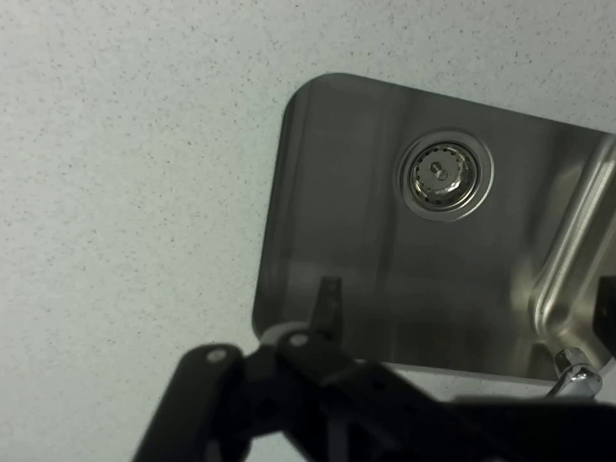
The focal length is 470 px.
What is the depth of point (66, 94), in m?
0.335
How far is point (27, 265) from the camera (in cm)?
38.9
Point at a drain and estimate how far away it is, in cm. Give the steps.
Pixel: (446, 165)
Endpoints: (419, 214), (471, 136)
Size in pixels = √((471 - 419)² + (214 - 136)²) = 94 px
Real size ≈ 11.0 cm
Depth = focal length · real size / size in pixels = 470 · 11.0 / 94 = 55.0 cm
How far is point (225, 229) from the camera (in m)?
0.391
